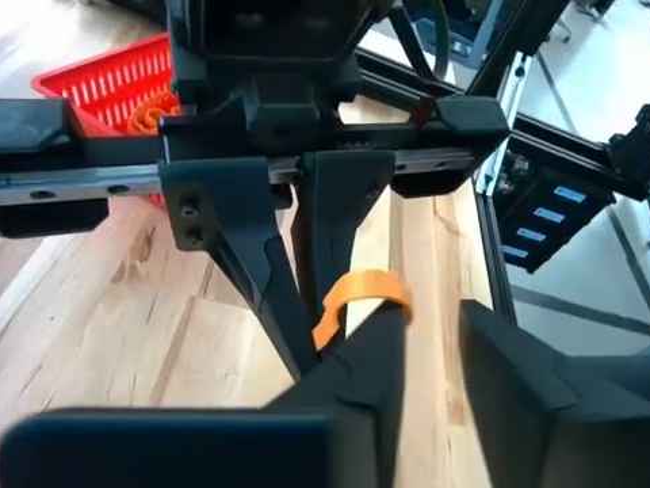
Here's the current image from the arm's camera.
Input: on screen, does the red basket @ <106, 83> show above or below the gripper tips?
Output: Above
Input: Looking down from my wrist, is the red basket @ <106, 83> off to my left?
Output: Yes
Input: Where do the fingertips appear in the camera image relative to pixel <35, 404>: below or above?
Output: Above
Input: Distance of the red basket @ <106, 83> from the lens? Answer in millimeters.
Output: 304 millimetres
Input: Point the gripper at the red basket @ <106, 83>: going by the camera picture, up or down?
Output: Up
